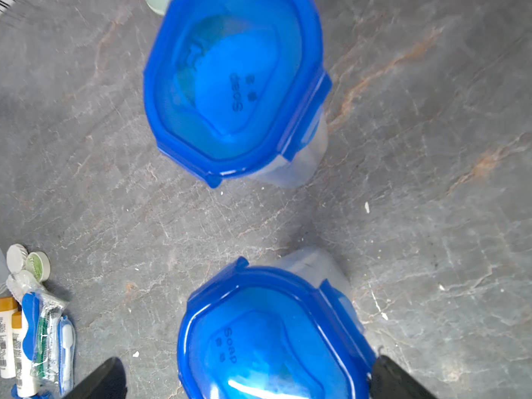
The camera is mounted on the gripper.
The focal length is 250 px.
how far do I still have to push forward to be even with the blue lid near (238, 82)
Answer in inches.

~2.2 inches.

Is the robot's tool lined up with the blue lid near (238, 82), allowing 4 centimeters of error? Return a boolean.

False

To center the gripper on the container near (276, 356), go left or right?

Right.

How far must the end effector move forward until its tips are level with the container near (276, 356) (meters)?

~0.007 meters.

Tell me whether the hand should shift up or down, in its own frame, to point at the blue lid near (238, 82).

Up.

